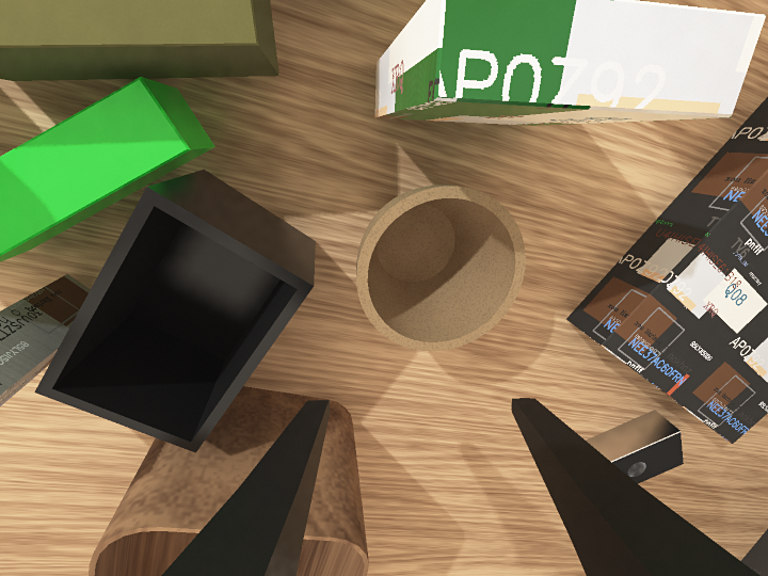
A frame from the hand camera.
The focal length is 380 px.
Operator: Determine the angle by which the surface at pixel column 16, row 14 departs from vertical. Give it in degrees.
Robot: 90
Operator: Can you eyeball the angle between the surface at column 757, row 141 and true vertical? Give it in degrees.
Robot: 0
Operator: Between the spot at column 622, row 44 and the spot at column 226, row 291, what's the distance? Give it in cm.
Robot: 19.8
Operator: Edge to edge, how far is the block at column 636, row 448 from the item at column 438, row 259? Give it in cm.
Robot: 18.6
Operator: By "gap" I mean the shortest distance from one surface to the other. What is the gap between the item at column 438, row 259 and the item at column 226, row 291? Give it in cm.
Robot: 1.8
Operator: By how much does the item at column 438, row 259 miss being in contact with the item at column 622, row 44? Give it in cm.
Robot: 2.6
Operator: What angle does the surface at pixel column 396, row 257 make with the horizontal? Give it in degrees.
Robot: 0
